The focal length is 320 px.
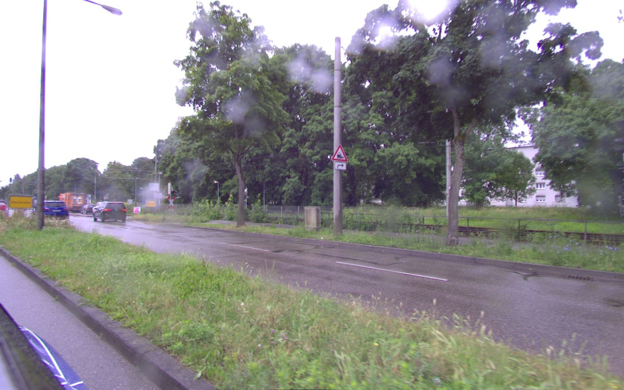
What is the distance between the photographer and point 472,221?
2288 centimetres

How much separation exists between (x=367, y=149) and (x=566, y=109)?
1589 centimetres

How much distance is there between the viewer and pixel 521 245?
9906 millimetres

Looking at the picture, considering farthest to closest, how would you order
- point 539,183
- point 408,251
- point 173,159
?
point 539,183 → point 173,159 → point 408,251

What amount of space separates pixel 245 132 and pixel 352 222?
338 inches

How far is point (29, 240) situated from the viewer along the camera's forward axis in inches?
397

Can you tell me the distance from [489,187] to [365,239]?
21.6 meters

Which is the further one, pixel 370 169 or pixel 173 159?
pixel 173 159

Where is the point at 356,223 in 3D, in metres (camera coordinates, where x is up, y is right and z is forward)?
(-1.62, 2.76, 18.23)

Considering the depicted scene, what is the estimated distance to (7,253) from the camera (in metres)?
8.13

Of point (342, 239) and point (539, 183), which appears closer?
point (342, 239)

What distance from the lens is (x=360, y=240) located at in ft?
41.2

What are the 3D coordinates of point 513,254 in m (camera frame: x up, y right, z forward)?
(-1.75, 6.14, 9.66)

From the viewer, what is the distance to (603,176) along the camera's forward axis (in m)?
19.2

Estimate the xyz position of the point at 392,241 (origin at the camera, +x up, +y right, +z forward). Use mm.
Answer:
(-1732, 3171, 12065)

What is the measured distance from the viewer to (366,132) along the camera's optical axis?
1293 inches

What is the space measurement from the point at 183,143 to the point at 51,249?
174ft

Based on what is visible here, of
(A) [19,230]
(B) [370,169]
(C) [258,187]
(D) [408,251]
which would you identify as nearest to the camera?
(D) [408,251]

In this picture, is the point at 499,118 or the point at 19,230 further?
the point at 19,230

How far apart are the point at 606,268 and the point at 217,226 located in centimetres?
1805

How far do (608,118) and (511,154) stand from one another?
8903 mm

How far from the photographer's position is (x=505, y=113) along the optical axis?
11812 millimetres

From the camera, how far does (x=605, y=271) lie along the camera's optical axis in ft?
24.9
